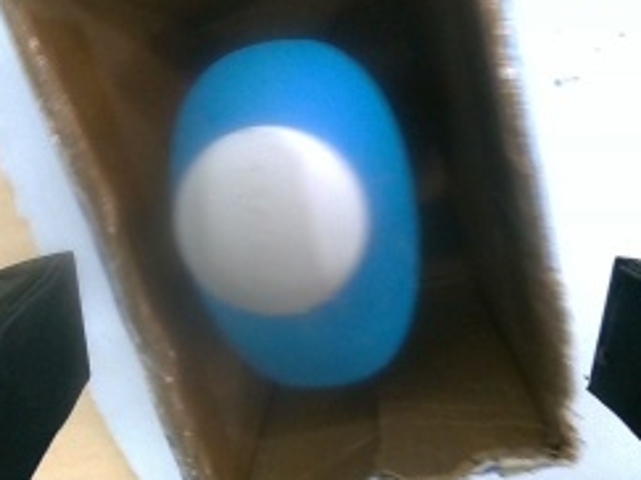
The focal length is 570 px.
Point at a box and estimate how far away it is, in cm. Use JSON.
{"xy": [127, 11], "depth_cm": 18.1}
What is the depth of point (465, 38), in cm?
13.3
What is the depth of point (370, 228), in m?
0.101
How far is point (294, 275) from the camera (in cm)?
9.6
